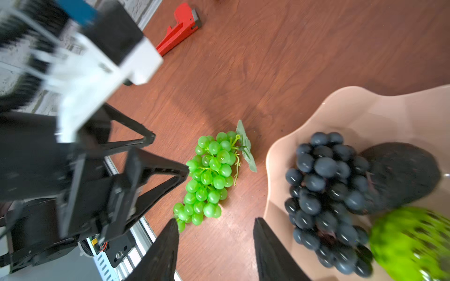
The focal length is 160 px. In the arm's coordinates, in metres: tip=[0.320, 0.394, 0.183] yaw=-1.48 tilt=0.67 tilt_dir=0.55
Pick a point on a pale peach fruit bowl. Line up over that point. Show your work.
Pale peach fruit bowl: at (365, 116)
Going straight down, the gripper lands at: (254, 186)
Gap right in the image ≈ 0.132 m
Gap up in the image ≈ 0.085 m
Image right, in the arm's axes = (cos(yaw), sin(yaw)) = (cos(-1.48), sin(-1.48)) = (0.091, -0.996)
Image up, in the arm's axes = (-sin(yaw), cos(yaw)) = (0.996, 0.091)
Move = gap right × image right + gap up × image up = 0.132 × (0.091, -0.996) + 0.085 × (0.996, 0.091) = (0.097, -0.124) m
Target = tip + move = (0.320, 0.394) + (0.097, -0.124) = (0.417, 0.270) m
Length of the move = √(0.097² + (-0.124)²) = 0.157 m
Already lined up (within 0.02 m)? 0.157 ≥ 0.02, so no
